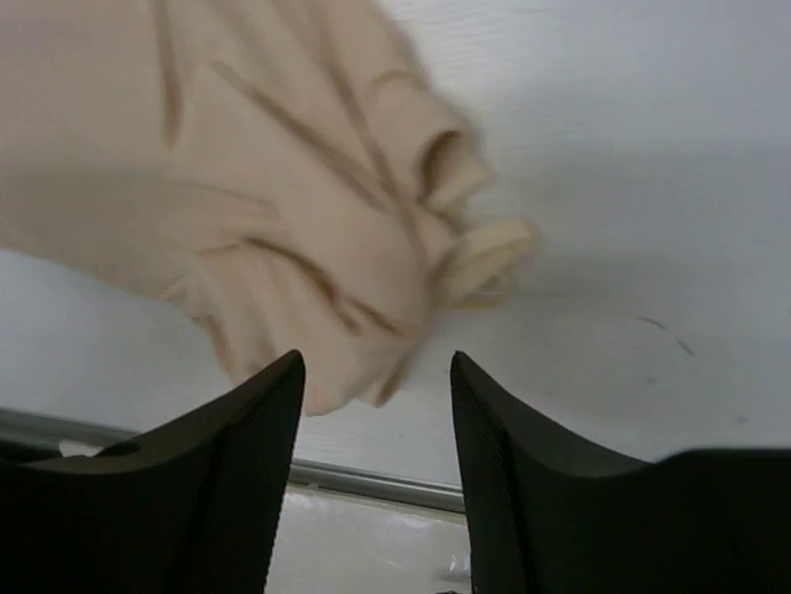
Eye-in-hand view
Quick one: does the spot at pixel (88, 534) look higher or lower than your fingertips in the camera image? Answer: Lower.
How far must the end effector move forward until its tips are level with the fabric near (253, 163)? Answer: 141 millimeters.
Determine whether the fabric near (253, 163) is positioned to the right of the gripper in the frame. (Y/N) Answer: N.
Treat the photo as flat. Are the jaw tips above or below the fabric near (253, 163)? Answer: Below.
